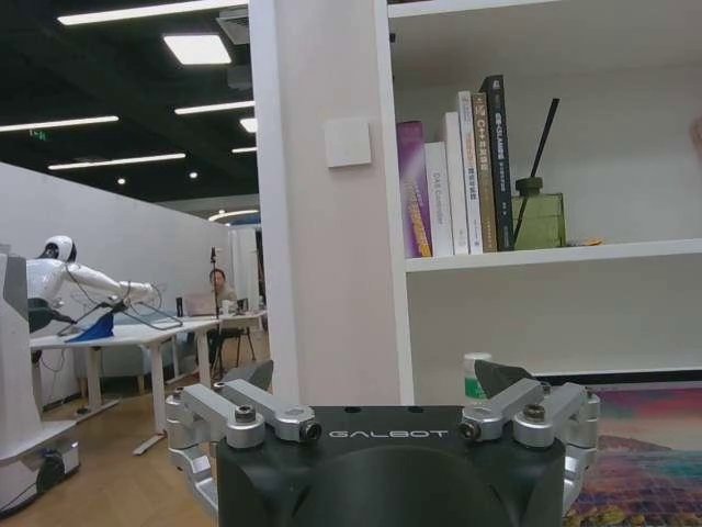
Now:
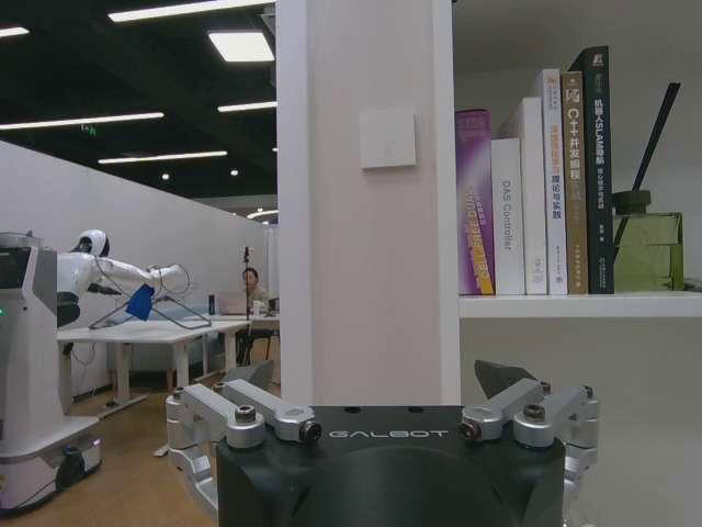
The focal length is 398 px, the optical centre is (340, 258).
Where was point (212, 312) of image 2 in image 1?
[180, 314]
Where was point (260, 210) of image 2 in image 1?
[222, 212]
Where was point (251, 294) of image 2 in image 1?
[220, 294]
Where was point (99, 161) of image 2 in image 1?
[50, 167]
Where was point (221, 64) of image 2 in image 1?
[177, 67]
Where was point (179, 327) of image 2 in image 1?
[151, 329]
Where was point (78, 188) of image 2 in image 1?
[34, 195]
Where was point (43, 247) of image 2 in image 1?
[11, 254]
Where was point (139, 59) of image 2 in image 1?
[92, 62]
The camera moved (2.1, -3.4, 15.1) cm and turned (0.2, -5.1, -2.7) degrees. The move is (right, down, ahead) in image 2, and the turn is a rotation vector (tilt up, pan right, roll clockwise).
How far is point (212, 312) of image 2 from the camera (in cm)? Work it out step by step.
Same point in image 1: (180, 314)
Lens distortion: small
Without the rotation = (180, 314) rotated by (-0.2, 5.1, 2.7) degrees = (217, 307)
Parallax in x = 217 - 212 = 5 px, too small to triangulate
Depth by eye ≈ 429.5 cm
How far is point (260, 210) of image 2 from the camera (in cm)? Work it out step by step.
Same point in image 1: (222, 212)
Lens distortion: small
Without the rotation = (222, 212) rotated by (-0.2, 5.1, 2.7) degrees = (262, 210)
Parallax in x = 262 - 260 = 2 px, too small to triangulate
Depth by eye ≈ 588.8 cm
